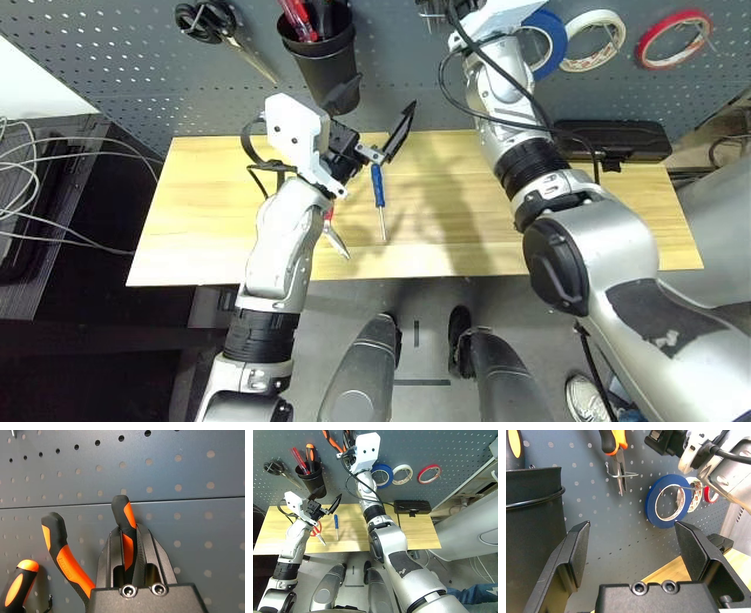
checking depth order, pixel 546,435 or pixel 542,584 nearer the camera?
Pixel 542,584

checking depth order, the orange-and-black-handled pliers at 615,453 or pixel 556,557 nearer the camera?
Pixel 556,557

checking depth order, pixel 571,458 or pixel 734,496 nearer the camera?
Pixel 734,496

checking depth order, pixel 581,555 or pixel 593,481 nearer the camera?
Pixel 581,555

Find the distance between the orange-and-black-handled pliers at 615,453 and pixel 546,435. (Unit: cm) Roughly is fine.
8 centimetres

